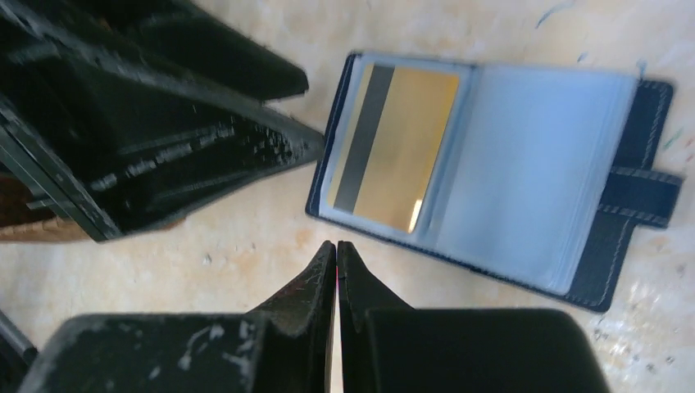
The distance separating the card seen at (393, 147) and the holder seen at (524, 164) is roughly 6.5 cm.
The span of the holder along its longest direction is 17.0 cm.
The holder is roughly 9.7 cm across.
